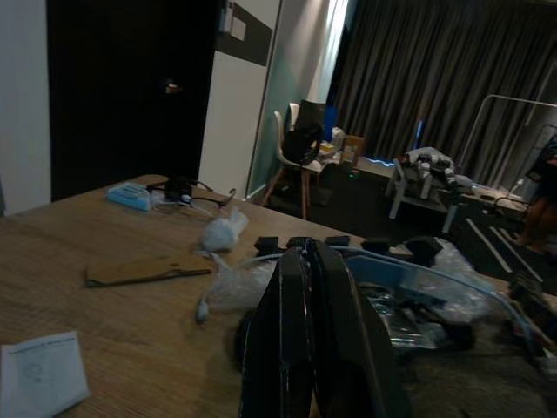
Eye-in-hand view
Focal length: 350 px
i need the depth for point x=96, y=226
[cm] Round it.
Estimated at 53 cm.
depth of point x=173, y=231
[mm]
About 565 mm.
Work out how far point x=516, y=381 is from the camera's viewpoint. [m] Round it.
Maybe 0.29 m.
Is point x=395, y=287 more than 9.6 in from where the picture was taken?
Yes.
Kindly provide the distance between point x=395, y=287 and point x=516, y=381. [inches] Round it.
I get 5 in.
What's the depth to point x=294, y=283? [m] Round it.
About 0.08 m.
